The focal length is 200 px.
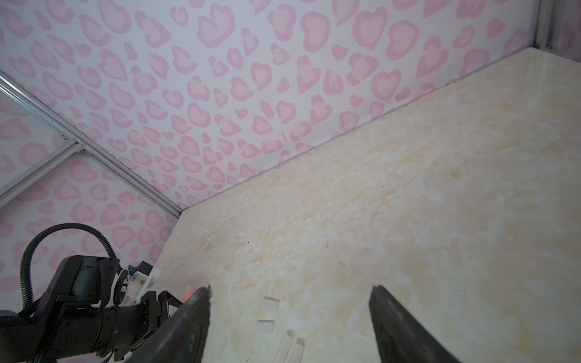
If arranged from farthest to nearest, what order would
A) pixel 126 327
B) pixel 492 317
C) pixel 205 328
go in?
pixel 126 327 → pixel 492 317 → pixel 205 328

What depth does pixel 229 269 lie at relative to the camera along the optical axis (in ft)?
1.588

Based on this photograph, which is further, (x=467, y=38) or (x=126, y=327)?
(x=467, y=38)

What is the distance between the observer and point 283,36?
47.5 centimetres

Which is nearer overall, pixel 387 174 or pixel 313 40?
pixel 387 174

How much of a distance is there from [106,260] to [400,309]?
0.424 m

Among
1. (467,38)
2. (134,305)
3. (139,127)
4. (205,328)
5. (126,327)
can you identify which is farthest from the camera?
(139,127)

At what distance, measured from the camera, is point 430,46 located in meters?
0.465

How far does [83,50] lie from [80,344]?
2.045ft

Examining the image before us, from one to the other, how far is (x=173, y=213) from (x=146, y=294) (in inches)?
22.01

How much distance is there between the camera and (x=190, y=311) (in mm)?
78

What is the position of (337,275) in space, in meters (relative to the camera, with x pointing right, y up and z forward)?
(0.082, -0.145, 0.339)

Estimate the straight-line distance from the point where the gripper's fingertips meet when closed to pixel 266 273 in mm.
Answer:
350

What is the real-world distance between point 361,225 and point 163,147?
0.674 m

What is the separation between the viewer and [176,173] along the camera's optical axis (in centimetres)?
77.0

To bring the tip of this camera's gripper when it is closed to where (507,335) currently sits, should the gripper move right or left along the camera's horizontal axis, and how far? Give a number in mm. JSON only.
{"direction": "right", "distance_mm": 223}

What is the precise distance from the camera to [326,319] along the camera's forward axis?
305 mm

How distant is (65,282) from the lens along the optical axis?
0.290 meters

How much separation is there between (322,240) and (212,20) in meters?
0.517

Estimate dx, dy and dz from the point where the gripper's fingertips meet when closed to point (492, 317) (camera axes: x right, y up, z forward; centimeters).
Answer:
(22.1, -8.6, 12.4)

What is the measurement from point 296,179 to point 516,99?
0.458 metres

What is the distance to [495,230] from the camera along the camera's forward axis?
0.868 feet

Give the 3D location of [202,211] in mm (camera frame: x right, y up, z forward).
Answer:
(-318, -102, 754)

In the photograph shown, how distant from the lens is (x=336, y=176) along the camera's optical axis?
0.489 m

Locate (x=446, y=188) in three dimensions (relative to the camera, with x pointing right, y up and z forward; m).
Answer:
(0.259, -0.009, 0.332)

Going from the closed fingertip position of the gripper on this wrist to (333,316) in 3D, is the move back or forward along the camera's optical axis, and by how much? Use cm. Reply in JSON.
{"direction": "forward", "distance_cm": 20.8}

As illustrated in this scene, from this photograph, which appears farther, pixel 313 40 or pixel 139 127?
pixel 139 127
